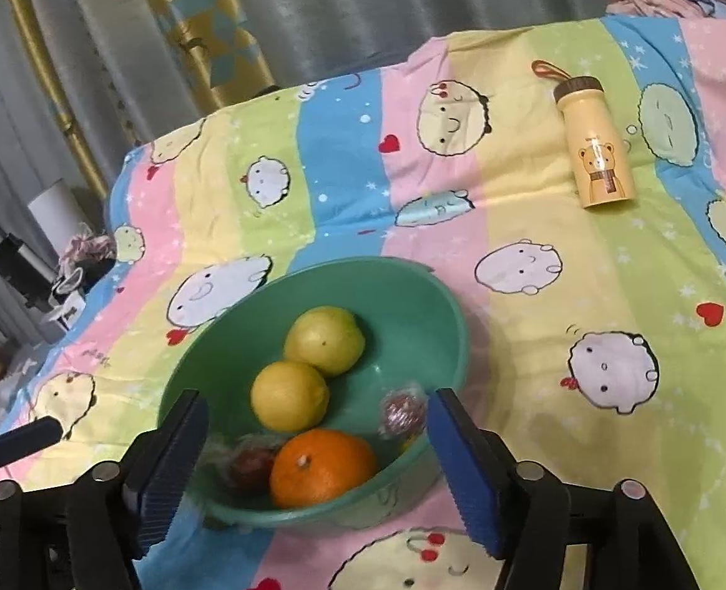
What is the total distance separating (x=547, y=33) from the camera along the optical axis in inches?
14.56

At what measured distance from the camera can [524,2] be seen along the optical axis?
63.8 cm

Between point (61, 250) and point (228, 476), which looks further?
point (61, 250)

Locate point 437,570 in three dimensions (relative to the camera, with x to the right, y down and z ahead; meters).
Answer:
(0.044, 0.146, 0.165)

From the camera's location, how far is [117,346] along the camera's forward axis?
455mm

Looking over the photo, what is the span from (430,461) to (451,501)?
0.053 meters

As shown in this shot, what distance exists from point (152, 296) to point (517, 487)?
0.599 m

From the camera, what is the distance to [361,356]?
1.012ft

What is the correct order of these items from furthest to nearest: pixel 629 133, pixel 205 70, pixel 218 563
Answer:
pixel 205 70 → pixel 629 133 → pixel 218 563

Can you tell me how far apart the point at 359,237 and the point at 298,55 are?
1.893ft

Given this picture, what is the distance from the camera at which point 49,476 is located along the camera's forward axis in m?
0.291

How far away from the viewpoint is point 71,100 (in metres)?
0.779

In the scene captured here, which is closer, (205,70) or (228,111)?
(228,111)

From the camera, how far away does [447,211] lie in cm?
48.6

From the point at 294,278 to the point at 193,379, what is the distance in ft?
0.373

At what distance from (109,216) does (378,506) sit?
0.735 m

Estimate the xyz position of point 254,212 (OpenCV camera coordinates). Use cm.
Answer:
(-16.3, -12.5, 55.8)

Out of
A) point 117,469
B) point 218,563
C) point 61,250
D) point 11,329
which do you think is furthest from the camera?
point 11,329

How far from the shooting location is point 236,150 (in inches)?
20.79

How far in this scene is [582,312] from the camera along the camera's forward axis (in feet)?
0.880

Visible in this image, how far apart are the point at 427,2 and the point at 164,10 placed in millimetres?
664

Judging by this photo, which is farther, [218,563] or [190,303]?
[190,303]

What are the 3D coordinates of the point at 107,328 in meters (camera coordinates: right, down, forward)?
(-0.400, 0.054, 0.508)
